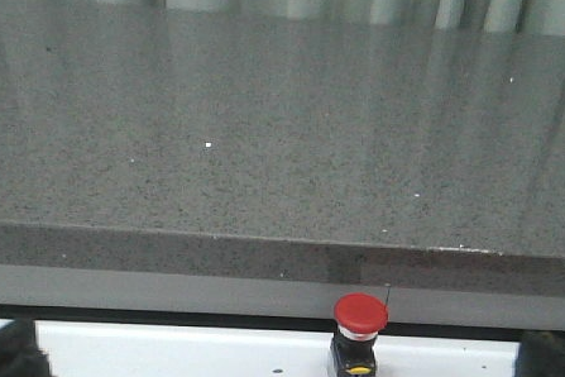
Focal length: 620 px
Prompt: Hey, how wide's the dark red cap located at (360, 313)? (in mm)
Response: It measures about 37 millimetres.

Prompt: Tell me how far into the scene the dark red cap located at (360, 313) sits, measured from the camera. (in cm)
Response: The dark red cap located at (360, 313) sits about 43.6 centimetres away.

